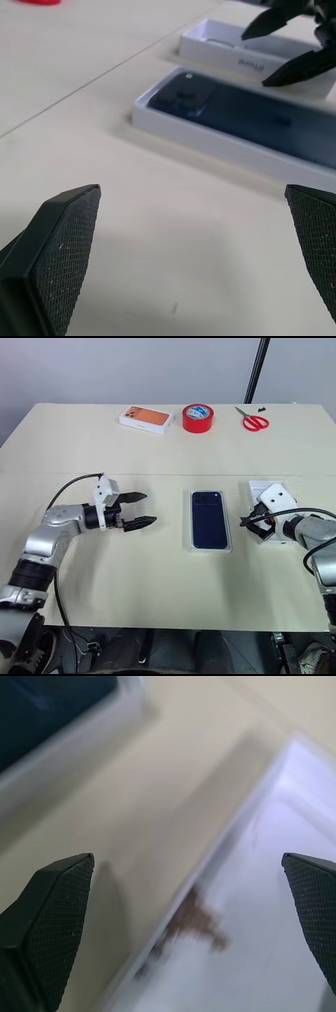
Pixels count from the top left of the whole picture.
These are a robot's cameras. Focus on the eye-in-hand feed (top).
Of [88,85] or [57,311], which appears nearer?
[57,311]

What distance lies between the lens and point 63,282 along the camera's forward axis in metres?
0.069

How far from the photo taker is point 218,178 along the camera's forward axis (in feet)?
0.643

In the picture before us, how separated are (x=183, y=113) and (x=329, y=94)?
213 millimetres

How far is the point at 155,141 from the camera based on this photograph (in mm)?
221

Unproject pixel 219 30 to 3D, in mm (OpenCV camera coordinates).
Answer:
(71, -190, 379)

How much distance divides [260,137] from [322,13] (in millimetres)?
151

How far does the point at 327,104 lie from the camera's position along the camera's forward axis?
304 millimetres

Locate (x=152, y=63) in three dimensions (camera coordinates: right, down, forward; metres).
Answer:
(-0.018, -0.121, 0.321)

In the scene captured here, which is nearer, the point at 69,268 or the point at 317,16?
the point at 69,268

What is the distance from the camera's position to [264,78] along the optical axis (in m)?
0.308

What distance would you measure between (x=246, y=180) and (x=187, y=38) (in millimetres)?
206

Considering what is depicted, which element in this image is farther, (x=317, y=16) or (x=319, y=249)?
(x=317, y=16)

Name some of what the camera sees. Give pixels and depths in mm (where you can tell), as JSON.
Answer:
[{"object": "lid", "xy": [238, 59], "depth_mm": 311}, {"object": "boxed phone", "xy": [260, 126]}]

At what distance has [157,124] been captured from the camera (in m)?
0.212

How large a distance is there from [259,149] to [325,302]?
0.121 metres

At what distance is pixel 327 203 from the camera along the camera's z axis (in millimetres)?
77

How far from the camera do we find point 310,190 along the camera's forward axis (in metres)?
0.092
